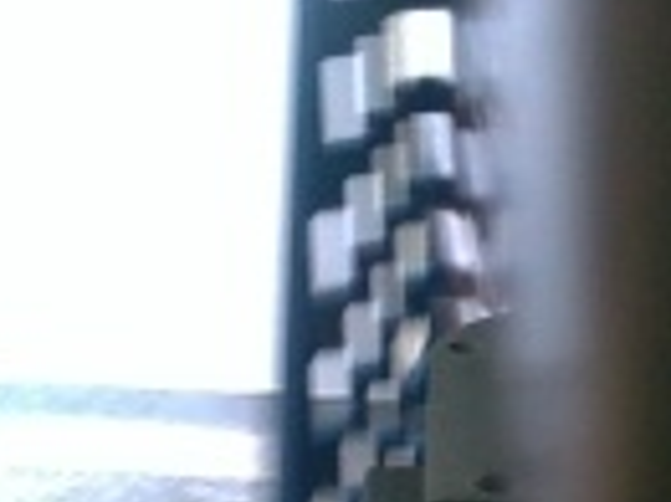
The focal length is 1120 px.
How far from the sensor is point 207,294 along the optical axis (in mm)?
1750

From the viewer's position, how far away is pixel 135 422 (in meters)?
1.823

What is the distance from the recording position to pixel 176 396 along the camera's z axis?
5.950 ft

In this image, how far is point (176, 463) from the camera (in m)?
1.689

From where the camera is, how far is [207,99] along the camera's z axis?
1.649 meters

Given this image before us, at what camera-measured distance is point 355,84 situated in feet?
0.461
